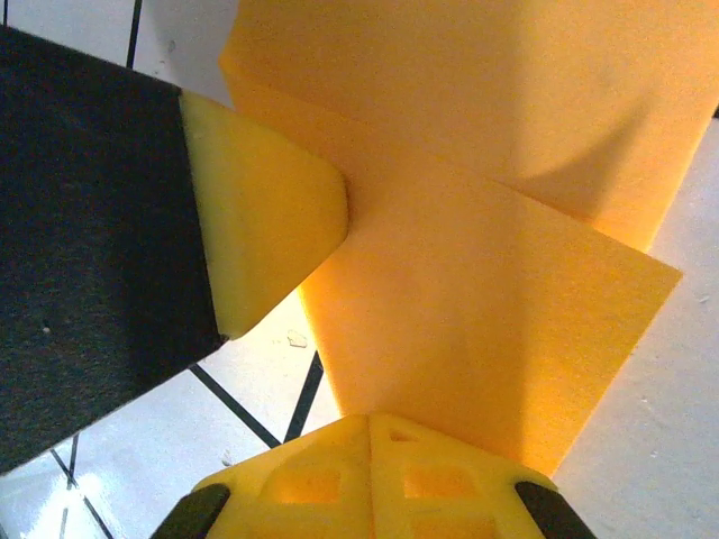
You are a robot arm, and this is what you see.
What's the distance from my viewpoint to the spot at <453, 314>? 8.1cm
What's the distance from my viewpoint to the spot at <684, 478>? 6.4cm
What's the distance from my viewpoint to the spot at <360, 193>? 9.0cm
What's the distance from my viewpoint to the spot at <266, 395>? 11.4cm
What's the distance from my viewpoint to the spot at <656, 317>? 6.4cm
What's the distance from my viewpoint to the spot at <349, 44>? 8.9cm
